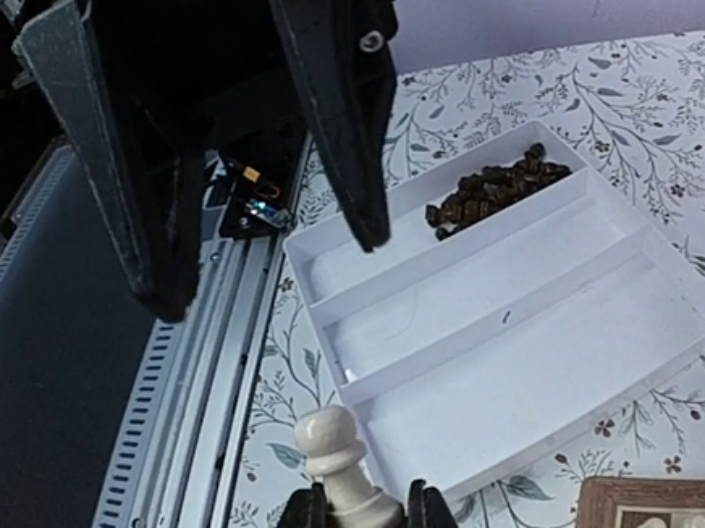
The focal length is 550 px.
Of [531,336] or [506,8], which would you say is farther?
[506,8]

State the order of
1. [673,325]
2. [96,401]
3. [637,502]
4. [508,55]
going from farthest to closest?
[508,55] > [96,401] > [673,325] > [637,502]

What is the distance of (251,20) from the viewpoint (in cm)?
13.5

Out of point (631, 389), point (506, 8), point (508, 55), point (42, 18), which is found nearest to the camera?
point (42, 18)

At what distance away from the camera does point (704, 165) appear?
1.410ft

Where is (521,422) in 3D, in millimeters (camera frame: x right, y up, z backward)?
(114, -109, -353)

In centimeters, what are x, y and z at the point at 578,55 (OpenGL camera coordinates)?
(26.9, 24.5, -58.5)

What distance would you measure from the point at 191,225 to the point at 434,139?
1.563ft

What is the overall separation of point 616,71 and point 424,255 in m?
0.336

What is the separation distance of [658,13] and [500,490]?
0.631 metres

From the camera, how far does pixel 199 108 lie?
0.496 feet

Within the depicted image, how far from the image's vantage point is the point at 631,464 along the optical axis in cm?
30.9

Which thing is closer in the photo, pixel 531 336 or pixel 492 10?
pixel 531 336

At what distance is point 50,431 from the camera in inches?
18.80

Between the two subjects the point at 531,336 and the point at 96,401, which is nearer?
the point at 531,336

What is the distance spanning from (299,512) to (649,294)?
375 mm

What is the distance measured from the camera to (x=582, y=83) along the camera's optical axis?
1.813ft

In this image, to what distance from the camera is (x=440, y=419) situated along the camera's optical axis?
1.229 ft

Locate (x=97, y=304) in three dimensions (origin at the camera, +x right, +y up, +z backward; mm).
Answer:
(-285, -48, -574)

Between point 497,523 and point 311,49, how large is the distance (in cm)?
31.8

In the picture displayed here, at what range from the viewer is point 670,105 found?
48.8 cm

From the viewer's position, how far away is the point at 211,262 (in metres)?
0.554

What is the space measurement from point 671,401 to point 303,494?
33.2 cm
